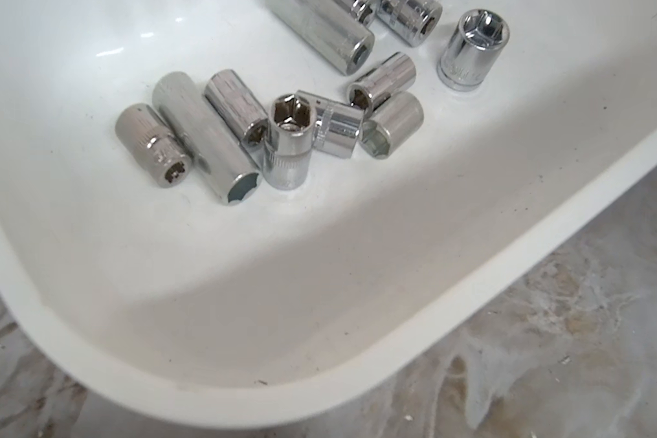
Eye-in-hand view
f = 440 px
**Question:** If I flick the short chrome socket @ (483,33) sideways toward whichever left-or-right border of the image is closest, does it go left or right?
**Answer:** right

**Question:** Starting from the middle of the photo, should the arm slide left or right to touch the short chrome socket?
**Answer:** right

